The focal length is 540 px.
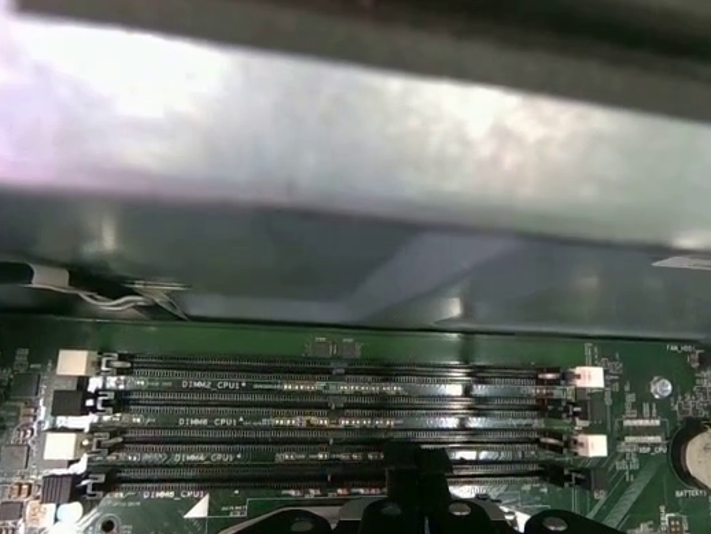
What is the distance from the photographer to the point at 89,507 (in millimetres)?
152

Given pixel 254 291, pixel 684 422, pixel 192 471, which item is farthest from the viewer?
pixel 684 422

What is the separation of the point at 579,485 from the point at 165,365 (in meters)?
0.13

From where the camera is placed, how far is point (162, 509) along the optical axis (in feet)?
0.51

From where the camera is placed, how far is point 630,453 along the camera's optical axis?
185mm

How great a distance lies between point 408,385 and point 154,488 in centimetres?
8.0

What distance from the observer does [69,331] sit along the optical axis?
16.0 cm

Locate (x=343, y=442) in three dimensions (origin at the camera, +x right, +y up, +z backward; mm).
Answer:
(-3, -54, -166)

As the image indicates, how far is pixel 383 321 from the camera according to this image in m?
0.17

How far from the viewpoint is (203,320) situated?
16.8cm

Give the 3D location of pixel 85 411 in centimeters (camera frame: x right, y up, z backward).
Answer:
(-6.9, -3.7, -14.2)

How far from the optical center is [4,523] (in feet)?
0.49

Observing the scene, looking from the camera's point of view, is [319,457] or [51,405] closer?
[51,405]

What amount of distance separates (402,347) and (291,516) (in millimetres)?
81

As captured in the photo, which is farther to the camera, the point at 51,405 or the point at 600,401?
the point at 600,401

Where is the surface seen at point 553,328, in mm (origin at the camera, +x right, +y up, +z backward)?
(66, -20, -177)

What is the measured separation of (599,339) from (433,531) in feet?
0.37

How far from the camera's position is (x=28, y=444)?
0.15 metres

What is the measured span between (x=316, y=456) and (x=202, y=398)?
0.04 metres

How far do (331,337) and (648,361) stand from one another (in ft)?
0.38

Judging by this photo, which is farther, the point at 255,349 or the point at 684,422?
the point at 684,422

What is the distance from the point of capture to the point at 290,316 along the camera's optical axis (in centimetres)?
16.3

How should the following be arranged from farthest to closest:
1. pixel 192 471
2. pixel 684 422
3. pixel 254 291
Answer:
pixel 684 422
pixel 192 471
pixel 254 291
